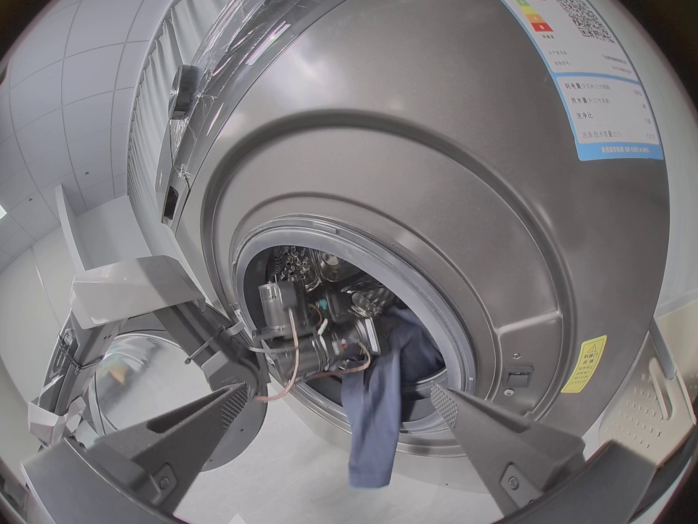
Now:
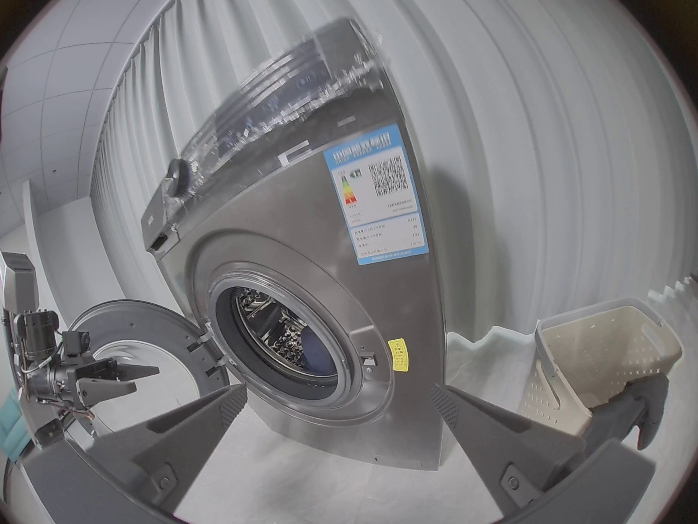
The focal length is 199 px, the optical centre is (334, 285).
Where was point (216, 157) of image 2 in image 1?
[240, 19]
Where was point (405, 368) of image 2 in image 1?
[580, 387]
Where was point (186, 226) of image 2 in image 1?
[196, 160]
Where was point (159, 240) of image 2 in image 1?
[171, 201]
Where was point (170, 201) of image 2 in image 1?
[174, 130]
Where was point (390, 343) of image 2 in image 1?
[585, 345]
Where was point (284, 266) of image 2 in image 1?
[378, 182]
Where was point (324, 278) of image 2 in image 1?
[483, 200]
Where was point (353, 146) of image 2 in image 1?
out of view
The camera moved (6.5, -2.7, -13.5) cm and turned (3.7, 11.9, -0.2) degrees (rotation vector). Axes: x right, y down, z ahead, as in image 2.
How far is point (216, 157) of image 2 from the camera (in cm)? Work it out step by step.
Same point in image 1: (240, 19)
Lens distortion: too large to triangulate
Estimated depth ≈ 18.6 cm
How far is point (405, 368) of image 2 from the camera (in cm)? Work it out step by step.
Same point in image 1: (580, 387)
Lens distortion: too large to triangulate
Estimated depth ≈ 23.4 cm
